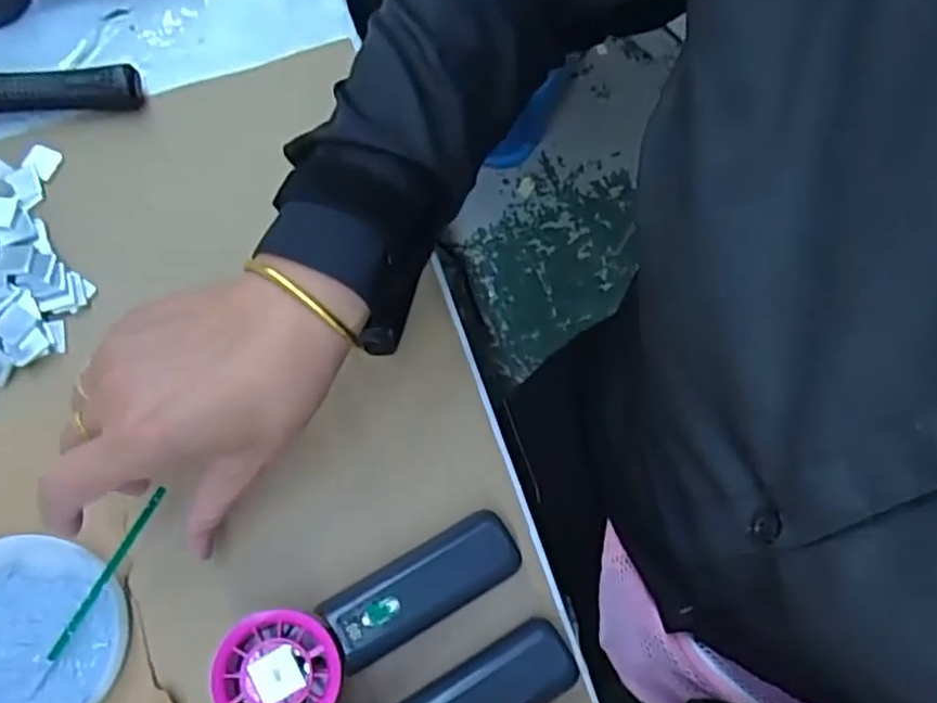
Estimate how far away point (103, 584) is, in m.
0.364
